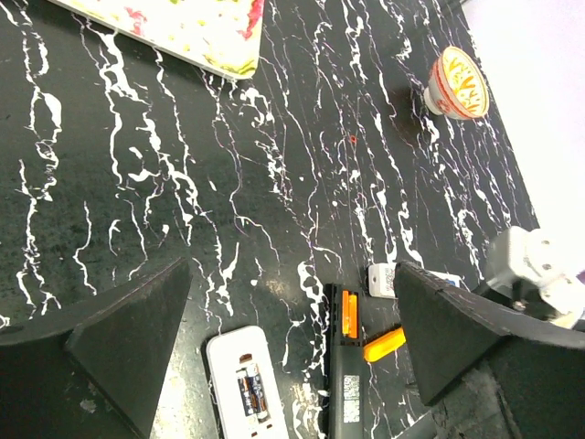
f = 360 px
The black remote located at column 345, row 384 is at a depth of 333 mm.
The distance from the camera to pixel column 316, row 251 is 371 mm.
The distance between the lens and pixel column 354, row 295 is 371 mm.
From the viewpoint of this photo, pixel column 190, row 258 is 297 mm away.
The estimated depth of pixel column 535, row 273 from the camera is 206 mm.
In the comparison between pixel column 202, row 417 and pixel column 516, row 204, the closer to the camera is pixel column 202, row 417.
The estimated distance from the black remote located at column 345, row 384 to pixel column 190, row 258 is 185 mm.
